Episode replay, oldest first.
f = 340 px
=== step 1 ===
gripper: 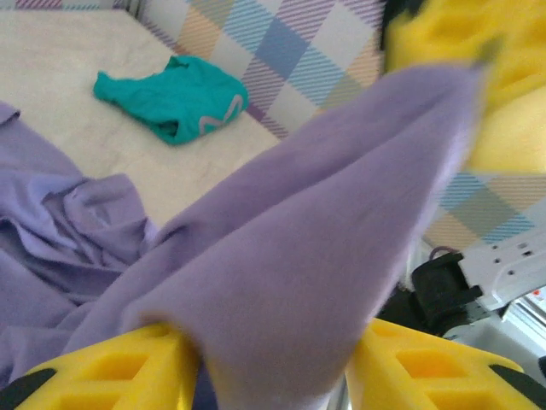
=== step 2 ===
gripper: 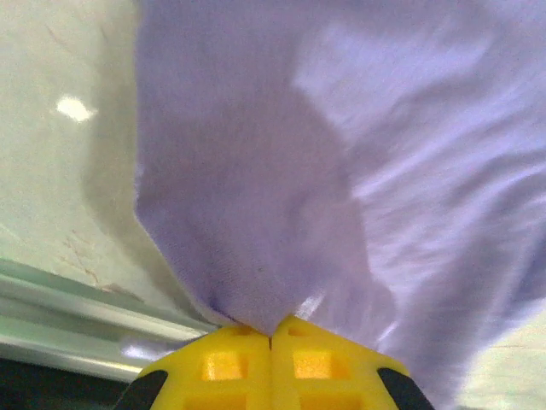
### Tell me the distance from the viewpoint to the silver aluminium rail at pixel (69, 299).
11.1 cm

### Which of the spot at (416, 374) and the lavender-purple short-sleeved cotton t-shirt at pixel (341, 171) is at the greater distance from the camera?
The spot at (416, 374)

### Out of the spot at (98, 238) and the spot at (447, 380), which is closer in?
The spot at (98, 238)

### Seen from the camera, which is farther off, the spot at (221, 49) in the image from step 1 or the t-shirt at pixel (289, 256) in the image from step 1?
The spot at (221, 49) in the image from step 1

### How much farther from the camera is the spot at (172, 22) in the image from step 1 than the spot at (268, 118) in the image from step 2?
64.9 cm

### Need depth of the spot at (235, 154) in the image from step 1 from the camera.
57.8 cm

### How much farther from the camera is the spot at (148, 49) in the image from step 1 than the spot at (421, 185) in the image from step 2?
53.8 cm

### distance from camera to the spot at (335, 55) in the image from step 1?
64.2 cm

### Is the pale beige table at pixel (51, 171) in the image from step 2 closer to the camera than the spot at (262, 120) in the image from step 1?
Yes

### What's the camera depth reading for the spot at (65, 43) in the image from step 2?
7.5 cm

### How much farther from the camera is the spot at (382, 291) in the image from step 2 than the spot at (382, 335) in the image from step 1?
5.9 cm

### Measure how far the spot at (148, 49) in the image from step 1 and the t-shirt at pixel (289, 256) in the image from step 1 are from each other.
69.8 cm

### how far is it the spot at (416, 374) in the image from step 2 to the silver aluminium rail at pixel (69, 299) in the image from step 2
16.0 cm

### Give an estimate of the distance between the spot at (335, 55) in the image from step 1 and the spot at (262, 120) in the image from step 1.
21.1 cm

